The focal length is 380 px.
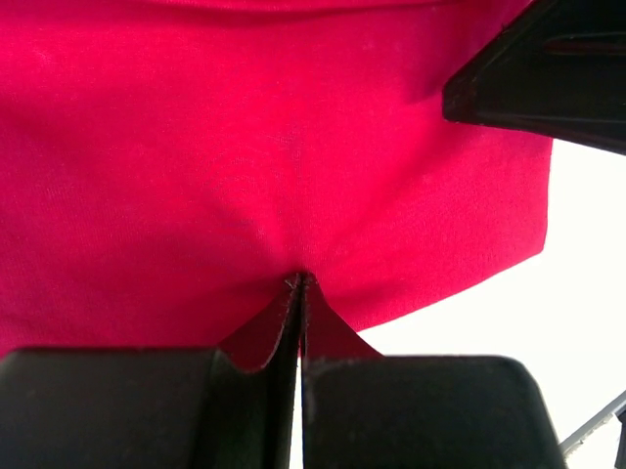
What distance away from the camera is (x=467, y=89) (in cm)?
11.6

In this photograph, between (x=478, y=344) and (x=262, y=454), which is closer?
(x=262, y=454)

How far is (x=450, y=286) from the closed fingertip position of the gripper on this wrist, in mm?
76

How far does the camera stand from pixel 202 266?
129mm

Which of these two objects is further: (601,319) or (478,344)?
(601,319)

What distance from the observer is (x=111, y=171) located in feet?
0.364

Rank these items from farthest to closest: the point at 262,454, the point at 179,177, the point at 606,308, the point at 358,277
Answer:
the point at 606,308
the point at 358,277
the point at 179,177
the point at 262,454

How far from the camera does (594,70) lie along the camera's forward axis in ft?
0.304

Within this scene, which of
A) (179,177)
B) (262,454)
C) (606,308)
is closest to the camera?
(262,454)

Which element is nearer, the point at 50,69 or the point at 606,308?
the point at 50,69

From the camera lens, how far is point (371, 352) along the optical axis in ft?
0.274

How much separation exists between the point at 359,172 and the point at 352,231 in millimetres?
22

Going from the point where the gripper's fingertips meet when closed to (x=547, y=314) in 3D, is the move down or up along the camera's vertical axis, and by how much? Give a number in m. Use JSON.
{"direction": "down", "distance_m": 0.025}

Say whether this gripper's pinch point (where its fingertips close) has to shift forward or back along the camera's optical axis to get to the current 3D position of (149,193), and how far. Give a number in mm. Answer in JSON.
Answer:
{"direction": "back", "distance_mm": 32}

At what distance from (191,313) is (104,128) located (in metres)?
0.066

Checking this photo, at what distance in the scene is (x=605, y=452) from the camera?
355mm

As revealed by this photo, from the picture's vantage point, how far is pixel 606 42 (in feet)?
0.291

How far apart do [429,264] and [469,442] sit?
141mm

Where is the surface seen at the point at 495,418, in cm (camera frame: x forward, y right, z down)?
(3.1, 1.4, 1.5)

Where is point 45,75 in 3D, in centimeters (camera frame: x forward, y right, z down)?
(9.8, -7.1, -4.2)

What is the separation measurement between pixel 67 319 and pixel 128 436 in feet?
0.376

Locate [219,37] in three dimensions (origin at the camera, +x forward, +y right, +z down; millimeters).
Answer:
(109, -29, -58)

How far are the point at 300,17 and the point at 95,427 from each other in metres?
0.118

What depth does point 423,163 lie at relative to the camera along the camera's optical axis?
0.147 m

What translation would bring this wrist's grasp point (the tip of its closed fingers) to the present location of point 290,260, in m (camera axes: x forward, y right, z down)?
(-0.009, -0.002, -0.016)

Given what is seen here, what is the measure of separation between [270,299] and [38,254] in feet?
0.244

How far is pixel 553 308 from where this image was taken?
0.246 metres
